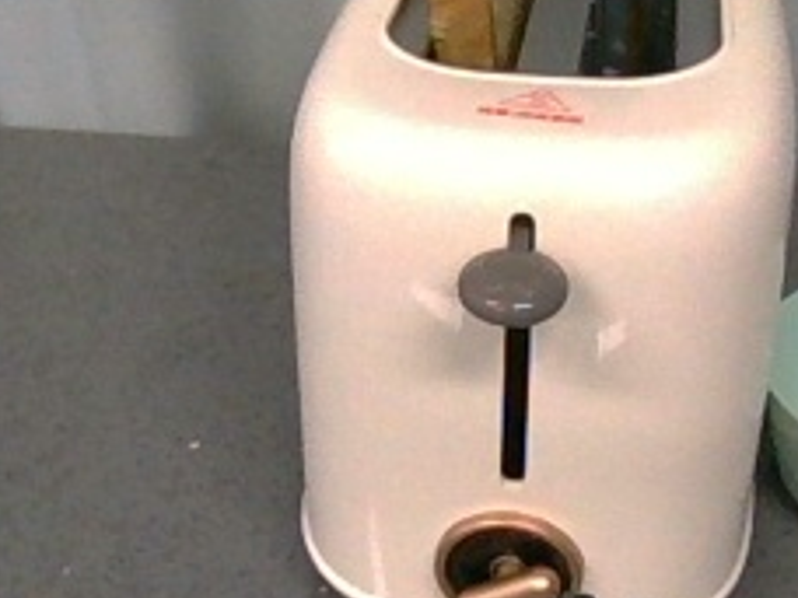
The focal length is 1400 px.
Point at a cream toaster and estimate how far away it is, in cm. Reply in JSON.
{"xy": [537, 250], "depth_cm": 30.1}
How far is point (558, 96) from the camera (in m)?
0.328
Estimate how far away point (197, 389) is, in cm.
51.4
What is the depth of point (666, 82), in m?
0.336
